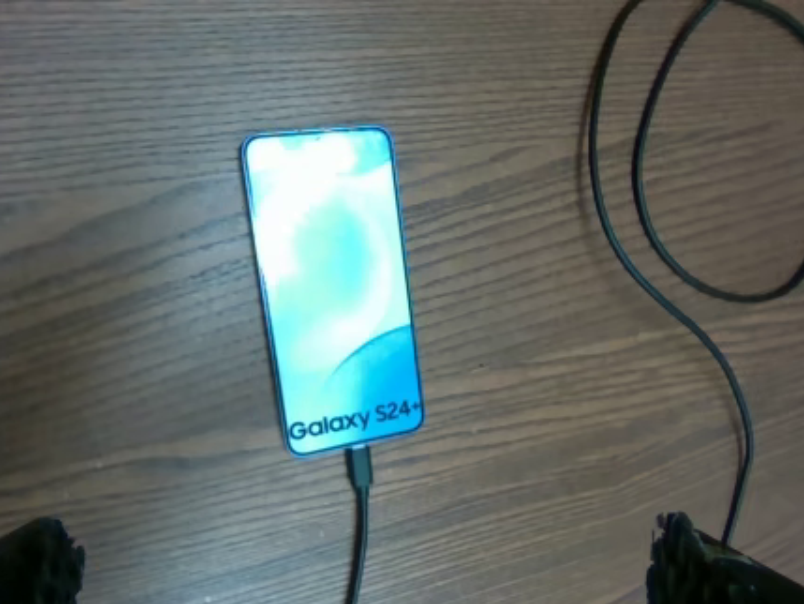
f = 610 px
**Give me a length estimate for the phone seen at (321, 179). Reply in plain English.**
It measures roughly 6.1in.

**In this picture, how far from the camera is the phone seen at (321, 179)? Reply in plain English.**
I'd say 11.7in.

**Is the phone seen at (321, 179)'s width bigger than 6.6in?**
no

